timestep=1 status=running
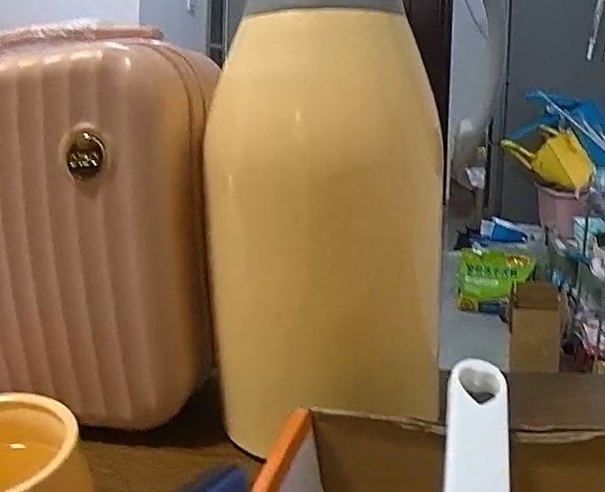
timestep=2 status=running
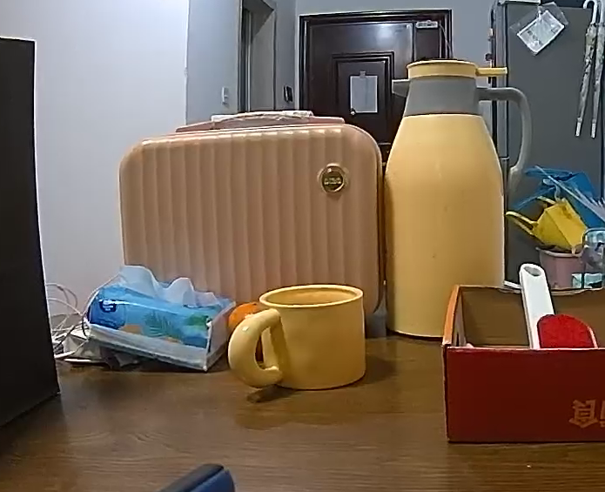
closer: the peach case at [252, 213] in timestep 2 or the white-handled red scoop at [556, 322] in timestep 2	the white-handled red scoop
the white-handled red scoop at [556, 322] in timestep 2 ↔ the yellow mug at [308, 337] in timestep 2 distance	21 cm
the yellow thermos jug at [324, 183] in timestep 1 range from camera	33 cm
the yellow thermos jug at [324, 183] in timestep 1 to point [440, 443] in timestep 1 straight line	14 cm
